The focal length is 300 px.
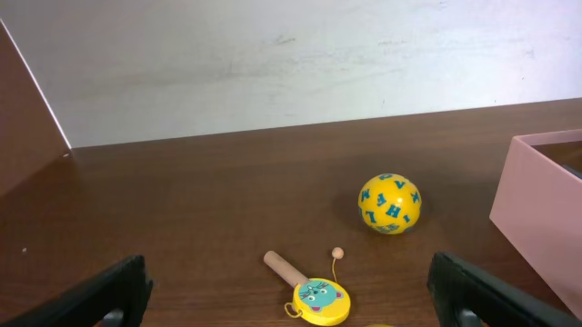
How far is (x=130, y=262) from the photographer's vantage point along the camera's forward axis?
0.086 m

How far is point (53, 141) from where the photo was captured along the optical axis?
0.611 m

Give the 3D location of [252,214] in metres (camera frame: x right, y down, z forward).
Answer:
(-0.053, 0.067, 0.390)

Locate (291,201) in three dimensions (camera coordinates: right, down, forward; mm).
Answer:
(-1, 50, 403)

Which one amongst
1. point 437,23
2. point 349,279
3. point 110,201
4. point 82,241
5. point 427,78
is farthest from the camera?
point 427,78

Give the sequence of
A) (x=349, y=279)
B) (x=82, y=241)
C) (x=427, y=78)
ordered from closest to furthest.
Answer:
(x=349, y=279), (x=82, y=241), (x=427, y=78)

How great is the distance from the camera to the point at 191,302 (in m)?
0.285

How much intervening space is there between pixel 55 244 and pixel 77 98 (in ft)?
1.133

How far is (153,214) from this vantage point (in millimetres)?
412

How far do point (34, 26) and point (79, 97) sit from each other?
13.6 centimetres

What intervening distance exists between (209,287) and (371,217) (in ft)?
0.594

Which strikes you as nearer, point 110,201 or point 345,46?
point 110,201

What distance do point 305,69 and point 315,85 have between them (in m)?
0.037

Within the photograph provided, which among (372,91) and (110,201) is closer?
(110,201)

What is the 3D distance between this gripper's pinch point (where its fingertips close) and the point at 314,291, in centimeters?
18.5

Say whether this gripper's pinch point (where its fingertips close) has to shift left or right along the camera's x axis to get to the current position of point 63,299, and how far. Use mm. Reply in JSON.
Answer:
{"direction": "left", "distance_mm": 50}

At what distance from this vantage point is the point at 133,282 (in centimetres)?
8.6

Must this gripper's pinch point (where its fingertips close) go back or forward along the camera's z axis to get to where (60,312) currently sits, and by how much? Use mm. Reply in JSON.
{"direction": "back", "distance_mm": 35}

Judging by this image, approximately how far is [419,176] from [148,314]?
369 mm

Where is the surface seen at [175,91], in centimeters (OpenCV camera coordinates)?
(-23.1, -14.5, 58.3)

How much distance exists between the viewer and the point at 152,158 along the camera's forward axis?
0.566 meters

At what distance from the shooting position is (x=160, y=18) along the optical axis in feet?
1.706

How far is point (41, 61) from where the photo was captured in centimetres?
56.1

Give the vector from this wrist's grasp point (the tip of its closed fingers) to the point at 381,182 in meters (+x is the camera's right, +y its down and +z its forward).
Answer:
(0.095, -0.015, 0.216)

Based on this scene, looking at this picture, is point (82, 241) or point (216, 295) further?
point (82, 241)

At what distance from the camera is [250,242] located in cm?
34.6

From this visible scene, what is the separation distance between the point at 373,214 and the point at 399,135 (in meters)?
0.269
